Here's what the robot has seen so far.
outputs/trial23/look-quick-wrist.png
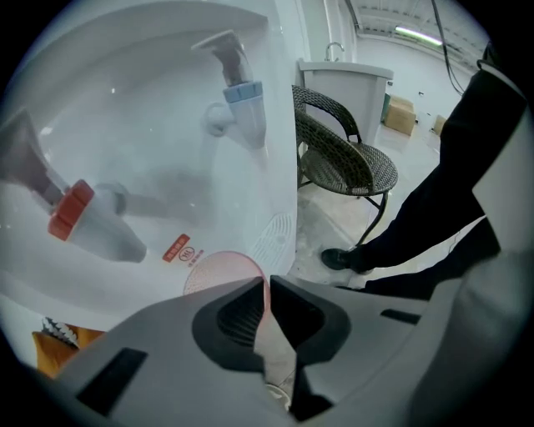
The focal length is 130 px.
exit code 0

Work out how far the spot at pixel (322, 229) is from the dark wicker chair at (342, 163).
20.8 inches
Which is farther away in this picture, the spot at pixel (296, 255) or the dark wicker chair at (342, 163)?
The spot at pixel (296, 255)
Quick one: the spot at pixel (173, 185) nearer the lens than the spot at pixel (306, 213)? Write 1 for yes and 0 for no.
1
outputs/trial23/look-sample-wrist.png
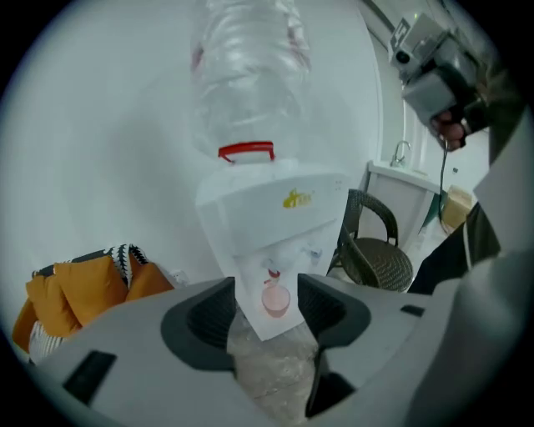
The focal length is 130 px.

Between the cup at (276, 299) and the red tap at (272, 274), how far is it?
5.1 inches
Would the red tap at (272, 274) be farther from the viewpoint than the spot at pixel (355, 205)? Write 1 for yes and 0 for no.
0
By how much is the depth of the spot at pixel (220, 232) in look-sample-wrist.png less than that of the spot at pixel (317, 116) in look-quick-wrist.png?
19.2 inches
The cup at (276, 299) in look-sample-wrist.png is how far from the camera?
14.0 inches
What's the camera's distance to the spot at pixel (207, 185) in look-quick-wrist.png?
4.4 inches
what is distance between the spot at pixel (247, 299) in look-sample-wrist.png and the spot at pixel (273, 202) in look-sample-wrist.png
10.4 inches
